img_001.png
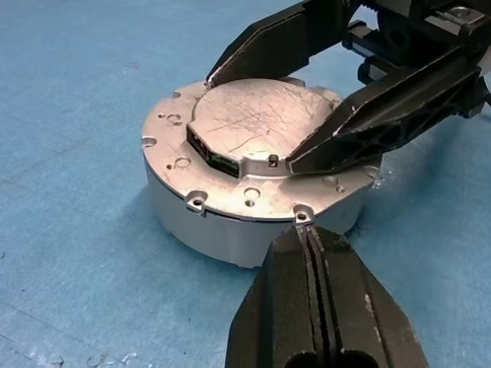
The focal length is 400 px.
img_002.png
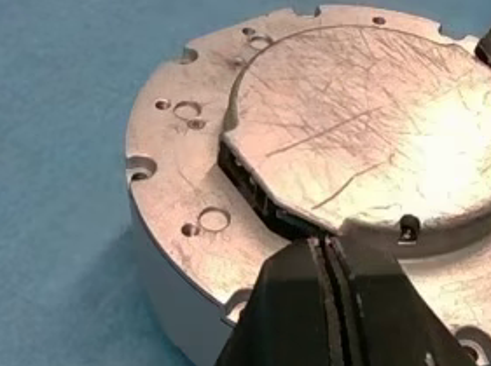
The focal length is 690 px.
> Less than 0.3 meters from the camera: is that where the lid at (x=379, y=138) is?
Yes.
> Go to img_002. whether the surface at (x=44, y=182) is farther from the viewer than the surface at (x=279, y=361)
Yes.
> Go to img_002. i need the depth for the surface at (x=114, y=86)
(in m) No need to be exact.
0.20 meters.
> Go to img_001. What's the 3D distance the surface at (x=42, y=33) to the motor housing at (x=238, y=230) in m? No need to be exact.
0.26 meters.
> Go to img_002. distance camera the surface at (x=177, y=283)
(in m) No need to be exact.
0.11 meters.
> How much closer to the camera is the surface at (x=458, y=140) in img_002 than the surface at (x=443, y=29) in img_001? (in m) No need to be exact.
0.02 meters.
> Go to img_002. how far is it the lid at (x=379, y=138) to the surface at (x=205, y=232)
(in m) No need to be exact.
0.03 meters.
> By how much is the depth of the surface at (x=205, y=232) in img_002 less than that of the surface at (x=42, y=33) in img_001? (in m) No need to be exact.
0.19 meters.
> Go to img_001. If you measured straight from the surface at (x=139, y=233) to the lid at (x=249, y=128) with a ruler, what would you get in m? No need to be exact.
0.06 meters.
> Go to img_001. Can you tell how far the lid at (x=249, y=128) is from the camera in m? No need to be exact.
0.15 meters.
